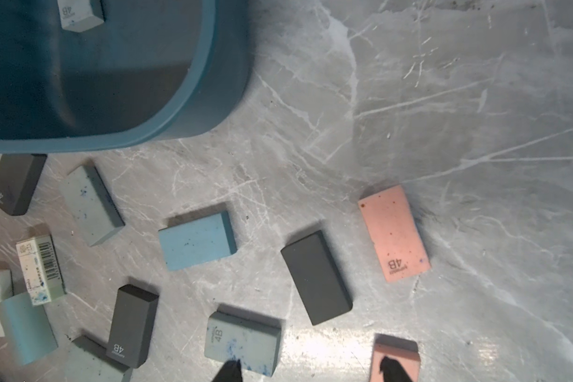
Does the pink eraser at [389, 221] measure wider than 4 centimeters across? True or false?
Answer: False.
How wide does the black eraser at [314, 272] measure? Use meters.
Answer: 0.025 meters.
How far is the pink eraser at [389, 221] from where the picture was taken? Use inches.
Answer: 6.6 inches.
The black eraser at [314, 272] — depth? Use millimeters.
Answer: 177 millimeters.
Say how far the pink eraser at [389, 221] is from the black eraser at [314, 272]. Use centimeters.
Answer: 4.9 centimeters.
